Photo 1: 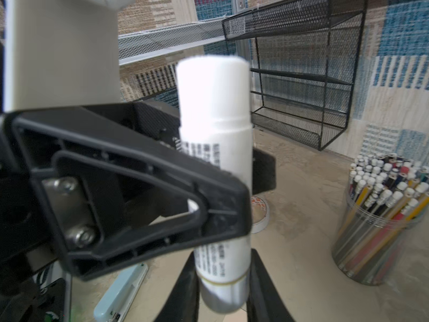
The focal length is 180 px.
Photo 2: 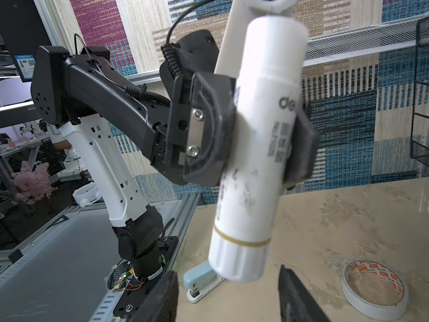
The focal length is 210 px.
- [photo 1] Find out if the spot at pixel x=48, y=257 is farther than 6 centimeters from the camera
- Yes.
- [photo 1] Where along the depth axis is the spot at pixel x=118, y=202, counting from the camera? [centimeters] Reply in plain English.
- Judging by eye, the spot at pixel x=118, y=202 is 8.1 centimeters from the camera.
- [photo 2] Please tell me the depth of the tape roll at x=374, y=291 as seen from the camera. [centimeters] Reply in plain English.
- Measured from the camera, the tape roll at x=374, y=291 is 33.1 centimeters away.
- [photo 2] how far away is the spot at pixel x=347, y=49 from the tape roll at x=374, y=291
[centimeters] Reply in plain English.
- The real-world distance between the tape roll at x=374, y=291 and the spot at pixel x=347, y=49 is approximately 50.5 centimeters.
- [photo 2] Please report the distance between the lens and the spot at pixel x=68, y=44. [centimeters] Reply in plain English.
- The distance from the camera to the spot at pixel x=68, y=44 comes out to 65.8 centimeters.
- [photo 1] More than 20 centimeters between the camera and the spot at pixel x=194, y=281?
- No.
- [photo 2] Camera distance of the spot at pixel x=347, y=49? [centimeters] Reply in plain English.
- The distance from the camera to the spot at pixel x=347, y=49 is 51.5 centimeters.
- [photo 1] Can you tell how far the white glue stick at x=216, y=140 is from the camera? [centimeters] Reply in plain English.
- The estimated depth of the white glue stick at x=216, y=140 from the camera is 5.3 centimeters.
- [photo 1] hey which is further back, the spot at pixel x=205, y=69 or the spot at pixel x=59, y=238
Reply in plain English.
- Comparing the spot at pixel x=205, y=69 with the spot at pixel x=59, y=238, the object at greater depth is the spot at pixel x=59, y=238.
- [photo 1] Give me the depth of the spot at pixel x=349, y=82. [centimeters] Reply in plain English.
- Seen from the camera, the spot at pixel x=349, y=82 lies at a depth of 41.4 centimeters.
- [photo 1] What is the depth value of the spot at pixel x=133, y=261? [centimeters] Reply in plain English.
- The depth of the spot at pixel x=133, y=261 is 7.0 centimeters.
